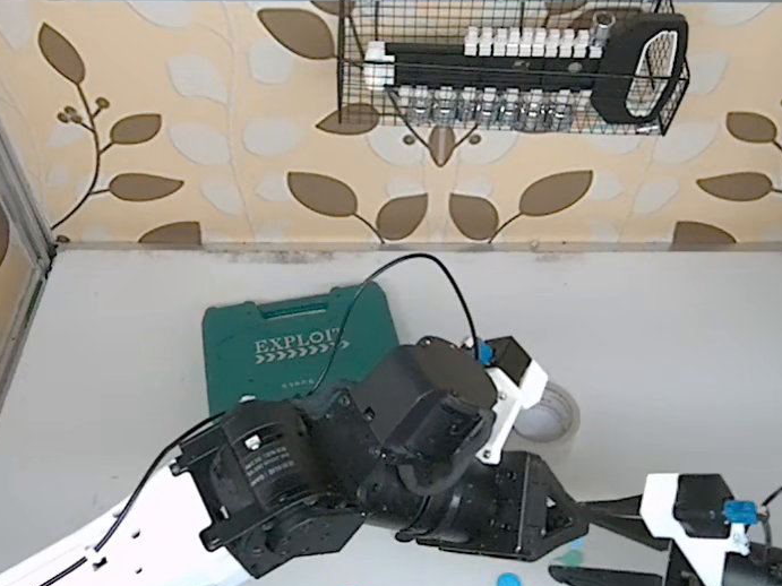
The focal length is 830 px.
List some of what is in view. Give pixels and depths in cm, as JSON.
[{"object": "black white tool in basket", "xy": [634, 70], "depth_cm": 85.3}, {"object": "green plastic tool case", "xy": [271, 342], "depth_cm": 106.1}]
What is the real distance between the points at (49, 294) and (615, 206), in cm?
83.1
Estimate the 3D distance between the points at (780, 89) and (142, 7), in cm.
78.2
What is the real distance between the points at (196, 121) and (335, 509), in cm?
78.0
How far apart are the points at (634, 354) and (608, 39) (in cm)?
44.4
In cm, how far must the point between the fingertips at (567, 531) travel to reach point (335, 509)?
23.4
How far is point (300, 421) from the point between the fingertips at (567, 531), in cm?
24.1
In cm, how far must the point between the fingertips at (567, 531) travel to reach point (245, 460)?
27.9
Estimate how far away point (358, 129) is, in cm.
111.6
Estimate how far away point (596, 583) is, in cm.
57.9
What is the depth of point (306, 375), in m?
1.027
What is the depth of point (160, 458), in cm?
43.8
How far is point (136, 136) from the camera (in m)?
1.111
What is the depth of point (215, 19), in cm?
98.3
